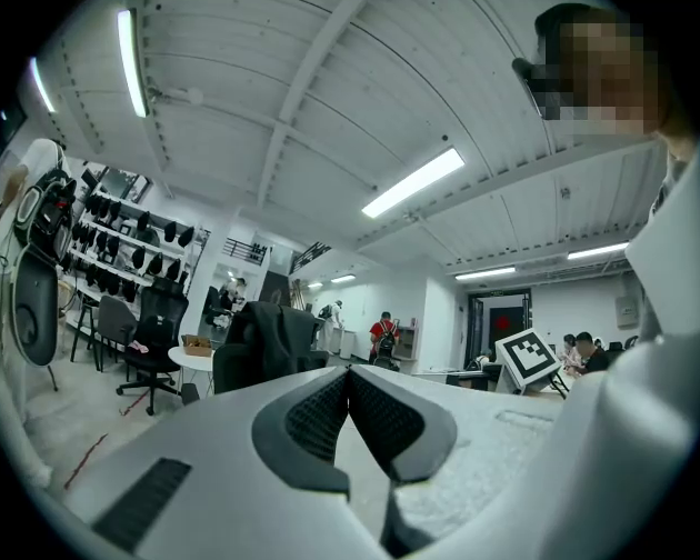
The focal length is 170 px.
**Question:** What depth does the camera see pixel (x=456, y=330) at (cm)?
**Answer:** 402.4 centimeters

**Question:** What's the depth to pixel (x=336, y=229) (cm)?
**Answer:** 329.1 centimeters

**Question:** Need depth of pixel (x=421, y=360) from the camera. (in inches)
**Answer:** 121.6 inches

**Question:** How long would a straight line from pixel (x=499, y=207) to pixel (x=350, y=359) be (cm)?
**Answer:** 446.4 centimeters

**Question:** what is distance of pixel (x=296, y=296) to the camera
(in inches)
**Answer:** 224.6 inches

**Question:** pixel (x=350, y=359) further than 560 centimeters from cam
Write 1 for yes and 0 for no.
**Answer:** 0

